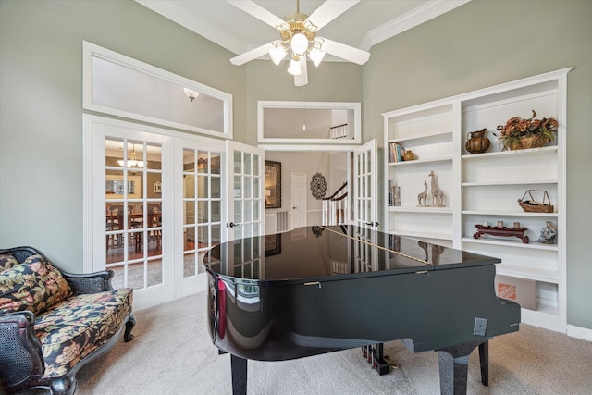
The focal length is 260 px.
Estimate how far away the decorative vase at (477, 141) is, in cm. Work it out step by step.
Endpoints: (477, 130), (477, 153)
Physical size ≈ 25.3 cm
Size in pixels = 153 - 130 = 23 px
Depth = focal length · physical size / size in pixels = 260 · 25.3 / 23 = 286.0 cm
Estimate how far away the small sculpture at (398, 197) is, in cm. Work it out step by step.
Endpoints: (397, 186), (398, 206)
Physical size ≈ 27.4 cm
Size in pixels = √((398 - 397)² + (206 - 186)²) = 20 px
Depth = focal length · physical size / size in pixels = 260 · 27.4 / 20 = 356.2 cm
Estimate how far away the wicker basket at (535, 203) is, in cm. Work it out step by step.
Endpoints: (516, 201), (551, 202)
Physical size ≈ 34.2 cm
Size in pixels = √((551 - 516)² + (202 - 201)²) = 35 px
Depth = focal length · physical size / size in pixels = 260 · 34.2 / 35 = 254.1 cm
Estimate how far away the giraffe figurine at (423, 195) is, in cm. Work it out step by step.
Endpoints: (424, 180), (421, 206)
Physical size ≈ 32.7 cm
Size in pixels = √((424 - 421)² + (206 - 180)²) = 26 px
Depth = focal length · physical size / size in pixels = 260 · 32.7 / 26 = 327.0 cm
